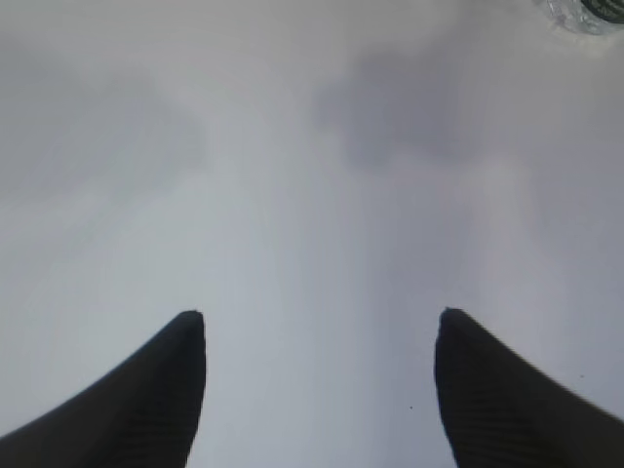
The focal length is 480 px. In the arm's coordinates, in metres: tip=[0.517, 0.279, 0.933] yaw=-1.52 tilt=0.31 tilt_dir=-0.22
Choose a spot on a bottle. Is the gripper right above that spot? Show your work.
Bottle: at (588, 17)
Where the gripper would land: (295, 253)
Offset right in the picture ≈ 0.155 m
Offset up in the picture ≈ 0.129 m
Picture right, in the arm's axes = (cos(yaw), sin(yaw)) = (cos(-1.52), sin(-1.52)) = (0.051, -0.999)
Picture up, in the arm's axes = (-sin(yaw), cos(yaw)) = (0.999, 0.051)
Move = offset right × picture right + offset up × picture up = 0.155 × (0.051, -0.999) + 0.129 × (0.999, 0.051) = (0.137, -0.148) m
Goal = tip + move = (0.517, 0.279) + (0.137, -0.148) = (0.654, 0.131) m
Distance to move = √(0.137² + (-0.148)²) = 0.202 m
Lined up (within 0.02 m)? 0.202 ≥ 0.02, so no
